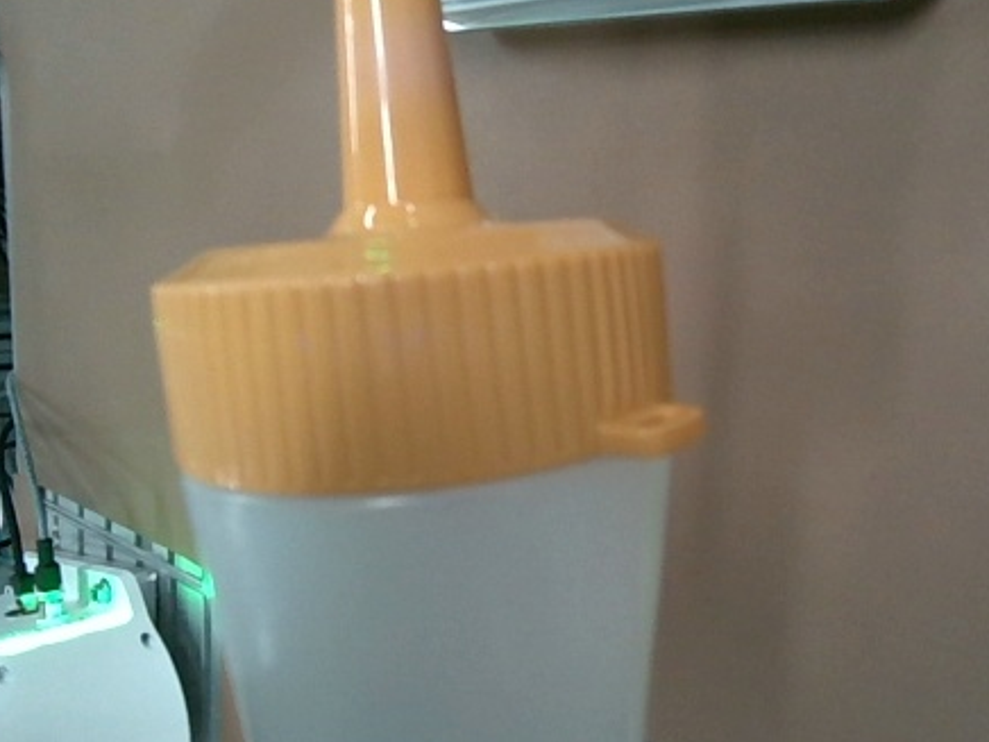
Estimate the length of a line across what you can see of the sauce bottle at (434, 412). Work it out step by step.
Physical span ≈ 4.6 cm
Edge pixels: (179, 465), (668, 364)
Span in pixels = √((668 - 179)² + (465 - 364)²) = 499 px
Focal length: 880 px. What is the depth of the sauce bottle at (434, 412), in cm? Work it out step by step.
Depth = focal length × physical span / span in pixels = 880 × 4.6 / 499 = 8.1 cm
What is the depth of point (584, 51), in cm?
33.2
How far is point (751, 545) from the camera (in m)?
0.313
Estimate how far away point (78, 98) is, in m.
0.554
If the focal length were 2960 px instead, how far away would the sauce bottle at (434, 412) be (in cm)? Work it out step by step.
Depth = focal length × physical span / span in pixels = 2960 × 4.6 / 499 = 27.3 cm
